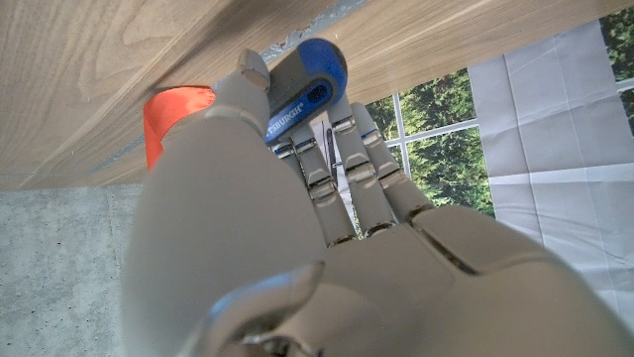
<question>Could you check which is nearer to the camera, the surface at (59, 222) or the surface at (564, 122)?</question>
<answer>The surface at (564, 122) is closest.</answer>
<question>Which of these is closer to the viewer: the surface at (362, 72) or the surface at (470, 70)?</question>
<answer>The surface at (362, 72), by the look of it.</answer>
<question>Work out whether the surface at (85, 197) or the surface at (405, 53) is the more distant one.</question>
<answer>That would be the surface at (85, 197).</answer>
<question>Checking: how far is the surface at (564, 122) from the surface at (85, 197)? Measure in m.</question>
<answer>1.173 m or so.</answer>
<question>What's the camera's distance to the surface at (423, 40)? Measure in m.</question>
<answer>0.265 m, roughly.</answer>
